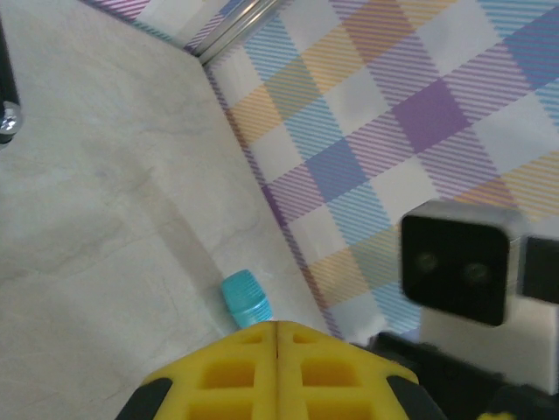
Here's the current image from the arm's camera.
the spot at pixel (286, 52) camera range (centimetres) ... 64
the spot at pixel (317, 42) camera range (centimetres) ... 62
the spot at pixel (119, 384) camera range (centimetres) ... 26
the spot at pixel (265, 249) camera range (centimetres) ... 53
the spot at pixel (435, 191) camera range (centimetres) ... 56
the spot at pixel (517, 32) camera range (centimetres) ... 50
